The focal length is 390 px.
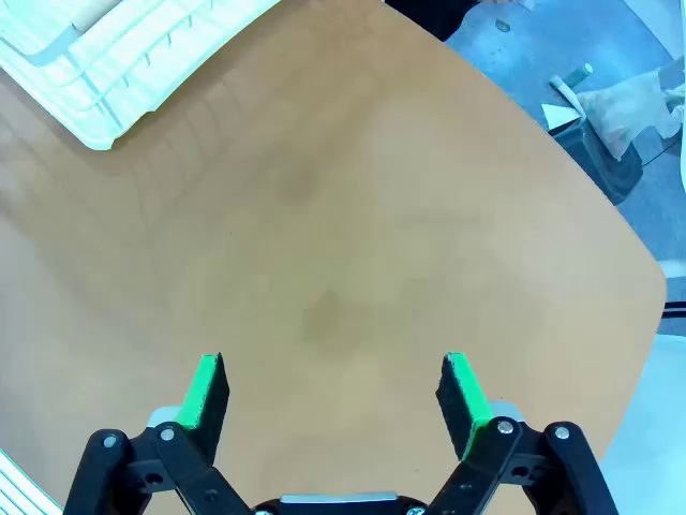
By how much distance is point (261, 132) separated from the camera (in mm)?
311

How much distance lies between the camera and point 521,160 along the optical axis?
13.80 inches

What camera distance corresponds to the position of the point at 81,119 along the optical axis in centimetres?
27.1

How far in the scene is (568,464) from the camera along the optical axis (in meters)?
0.083

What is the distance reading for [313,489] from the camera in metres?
0.284

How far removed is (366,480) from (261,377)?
4.92 inches

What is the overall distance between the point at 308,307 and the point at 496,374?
17.9 cm

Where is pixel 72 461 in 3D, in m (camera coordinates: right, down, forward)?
(-0.238, 0.173, 0.250)

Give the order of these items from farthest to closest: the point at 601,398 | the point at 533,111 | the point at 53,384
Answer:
the point at 533,111
the point at 601,398
the point at 53,384

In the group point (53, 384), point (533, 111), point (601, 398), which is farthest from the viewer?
point (533, 111)

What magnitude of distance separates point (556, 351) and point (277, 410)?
0.267 m

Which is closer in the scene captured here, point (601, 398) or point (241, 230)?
point (241, 230)

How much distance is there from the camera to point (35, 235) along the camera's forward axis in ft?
0.877

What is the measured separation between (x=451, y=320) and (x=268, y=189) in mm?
187

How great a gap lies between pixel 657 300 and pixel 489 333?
0.875 ft

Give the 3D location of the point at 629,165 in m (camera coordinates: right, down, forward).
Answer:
(0.955, -0.328, 1.021)

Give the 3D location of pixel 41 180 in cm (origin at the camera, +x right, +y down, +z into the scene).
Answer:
(-27.5, -7.6, 27.3)

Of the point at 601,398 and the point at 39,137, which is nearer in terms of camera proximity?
the point at 39,137

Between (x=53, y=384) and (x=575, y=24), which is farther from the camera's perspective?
(x=575, y=24)

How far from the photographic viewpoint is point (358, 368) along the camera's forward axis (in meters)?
0.303

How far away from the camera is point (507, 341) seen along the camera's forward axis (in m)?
0.327

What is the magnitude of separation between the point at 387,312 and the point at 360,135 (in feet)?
0.499

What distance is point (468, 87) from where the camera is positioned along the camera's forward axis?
351 mm
